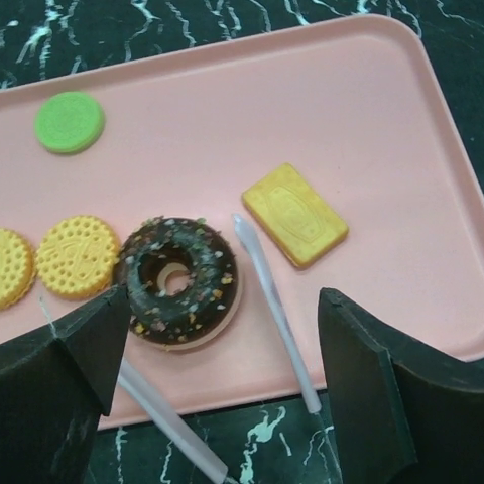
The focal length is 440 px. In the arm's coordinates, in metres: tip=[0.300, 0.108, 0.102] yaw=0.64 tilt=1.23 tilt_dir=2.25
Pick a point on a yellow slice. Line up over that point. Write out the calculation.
Yellow slice: pixel (307, 229)
Spot straight below the gripper: (249, 337)
Offset right in the image ≈ 0.034 m
Offset up in the image ≈ 0.056 m
Image right, in the arm's axes = (cos(yaw), sin(yaw)) = (cos(0.64), sin(0.64)) = (0.802, 0.597)
Image up, in the arm's axes = (-sin(yaw), cos(yaw)) = (-0.597, 0.802)
Move = offset right × image right + offset up × image up = 0.034 × (0.802, 0.597) + 0.056 × (-0.597, 0.802) = (-0.006, 0.065) m
Target = tip + move = (0.300, 0.108) + (-0.006, 0.065) = (0.294, 0.173) m
Distance to move = √((-0.006)² + 0.065²) = 0.065 m
Lined up before moving (within 0.02 m)? 0.065 ≥ 0.02, so no
